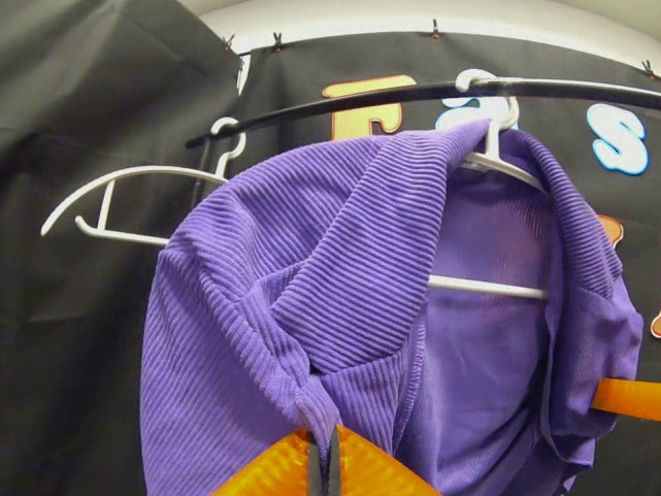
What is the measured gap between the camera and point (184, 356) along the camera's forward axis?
140mm

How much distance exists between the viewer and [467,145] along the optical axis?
0.191 m

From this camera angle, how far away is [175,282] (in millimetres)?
151

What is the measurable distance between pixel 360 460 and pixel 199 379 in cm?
8.6

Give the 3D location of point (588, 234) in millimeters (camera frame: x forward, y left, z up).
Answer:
(174, -175, 15)

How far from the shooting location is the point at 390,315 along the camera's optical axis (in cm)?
14.6

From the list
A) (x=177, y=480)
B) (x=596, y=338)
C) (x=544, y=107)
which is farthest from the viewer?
(x=544, y=107)

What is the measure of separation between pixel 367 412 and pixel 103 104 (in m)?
0.725

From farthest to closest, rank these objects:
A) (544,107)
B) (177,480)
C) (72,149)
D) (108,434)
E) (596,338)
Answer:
(544,107) → (108,434) → (72,149) → (596,338) → (177,480)

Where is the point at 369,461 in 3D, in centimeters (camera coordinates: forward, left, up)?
(9.5, -1.5, -8.7)

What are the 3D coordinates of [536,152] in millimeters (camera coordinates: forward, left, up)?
(194, -147, 81)

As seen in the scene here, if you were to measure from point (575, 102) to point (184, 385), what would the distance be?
1.011m

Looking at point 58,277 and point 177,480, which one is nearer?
point 177,480

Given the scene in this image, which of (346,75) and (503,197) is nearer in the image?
(503,197)

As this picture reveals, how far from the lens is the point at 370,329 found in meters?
0.144

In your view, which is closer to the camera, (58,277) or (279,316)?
(279,316)

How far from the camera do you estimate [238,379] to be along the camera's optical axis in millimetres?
134

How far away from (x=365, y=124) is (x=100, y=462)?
3.788ft

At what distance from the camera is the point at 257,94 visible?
93.5 centimetres

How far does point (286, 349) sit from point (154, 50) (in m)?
0.863

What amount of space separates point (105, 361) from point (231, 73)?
1.026 metres

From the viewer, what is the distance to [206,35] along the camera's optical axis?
769mm

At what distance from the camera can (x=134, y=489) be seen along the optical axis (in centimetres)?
51.5
